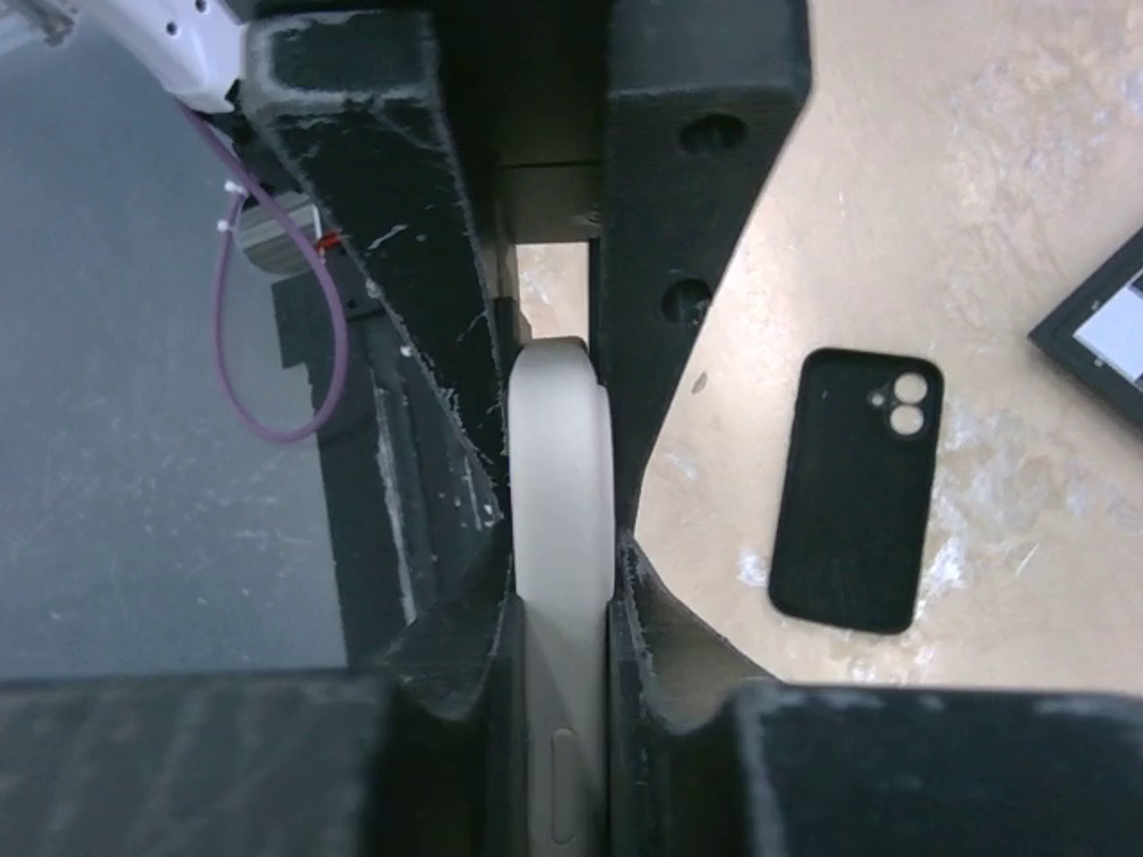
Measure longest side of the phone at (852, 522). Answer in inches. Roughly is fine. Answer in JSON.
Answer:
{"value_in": 6}
